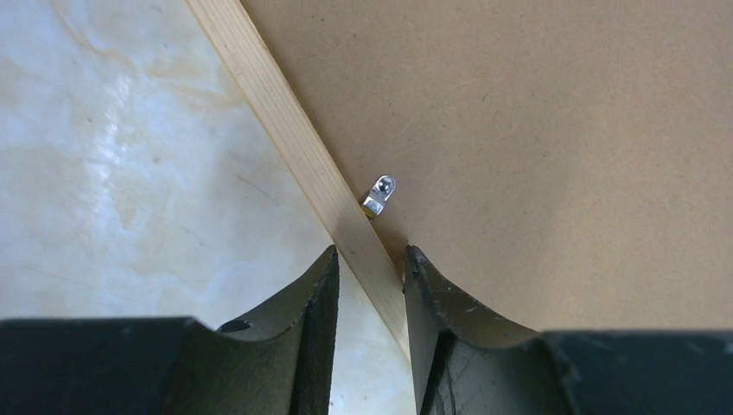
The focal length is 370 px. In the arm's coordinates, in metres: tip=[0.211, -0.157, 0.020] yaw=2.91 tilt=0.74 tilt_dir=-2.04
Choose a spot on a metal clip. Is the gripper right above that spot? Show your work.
Metal clip: pixel (379, 194)
Going straight down, the gripper lands at: (370, 252)
Offset right in the image: about 0.005 m
Offset up in the image: about 0.023 m
Image right, in the arm's axes = (cos(yaw), sin(yaw)) = (cos(2.91), sin(2.91)) = (-0.973, 0.230)
Image up, in the arm's axes = (-sin(yaw), cos(yaw)) = (-0.230, -0.973)
Move = offset right * image right + offset up * image up = 0.005 * (-0.973, 0.230) + 0.023 * (-0.230, -0.973) = (-0.010, -0.021) m
Goal = tip + move = (0.211, -0.157) + (-0.010, -0.021) = (0.201, -0.178) m
Distance to move = sqrt((-0.010)^2 + (-0.021)^2) = 0.023 m
Lined up (within 0.02 m)? 0.023 >= 0.02, so no
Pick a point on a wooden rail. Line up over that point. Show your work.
Wooden rail: pixel (285, 121)
Going straight down, the gripper lands at: (370, 252)
Offset right in the image: about -0.033 m
Offset up in the image: about 0.052 m
Image right, in the arm's axes = (cos(yaw), sin(yaw)) = (cos(2.91), sin(2.91)) = (-0.973, 0.230)
Image up, in the arm's axes = (-sin(yaw), cos(yaw)) = (-0.230, -0.973)
Move = offset right * image right + offset up * image up = -0.033 * (-0.973, 0.230) + 0.052 * (-0.230, -0.973) = (0.020, -0.058) m
Goal = tip + move = (0.211, -0.157) + (0.020, -0.058) = (0.231, -0.215) m
Distance to move = sqrt(0.020^2 + (-0.058)^2) = 0.061 m
Lined up before the move (within 0.02 m)? 0.061 >= 0.02, so no
